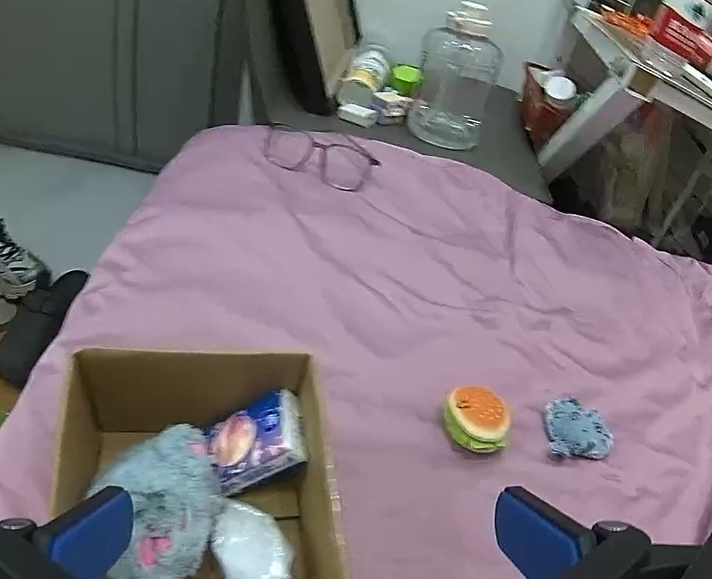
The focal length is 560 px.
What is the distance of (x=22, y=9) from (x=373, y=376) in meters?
1.349

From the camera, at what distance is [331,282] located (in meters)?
0.528

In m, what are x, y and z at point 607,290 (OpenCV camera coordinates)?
(0.296, -0.005, 0.610)

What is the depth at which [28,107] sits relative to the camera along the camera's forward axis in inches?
51.64

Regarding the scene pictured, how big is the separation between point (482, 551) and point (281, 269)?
0.308 meters

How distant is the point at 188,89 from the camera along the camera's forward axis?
1238 mm

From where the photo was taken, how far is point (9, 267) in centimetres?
95.8

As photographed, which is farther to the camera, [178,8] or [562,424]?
[178,8]

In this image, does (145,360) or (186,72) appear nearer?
(145,360)

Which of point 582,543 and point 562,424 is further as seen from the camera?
point 562,424

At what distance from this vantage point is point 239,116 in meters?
1.272

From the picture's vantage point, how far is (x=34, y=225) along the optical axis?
1.182 m

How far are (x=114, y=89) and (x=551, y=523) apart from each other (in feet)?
4.708

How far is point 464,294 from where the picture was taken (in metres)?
0.556

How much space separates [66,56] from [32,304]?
2.312ft

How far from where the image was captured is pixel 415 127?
33.68 inches

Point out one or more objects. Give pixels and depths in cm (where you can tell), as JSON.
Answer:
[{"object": "tissue pack", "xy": [257, 439], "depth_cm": 34.0}, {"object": "small blue-grey plush", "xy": [578, 428], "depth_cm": 43.9}, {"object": "clear jug", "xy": [452, 78]}, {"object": "grey plush toy", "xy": [164, 503], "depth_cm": 28.6}, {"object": "cardboard box", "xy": [82, 413], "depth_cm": 31.8}, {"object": "pink bed cover", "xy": [396, 278], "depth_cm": 55.2}]

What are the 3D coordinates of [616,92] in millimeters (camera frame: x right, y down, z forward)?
(343, -267, 646)
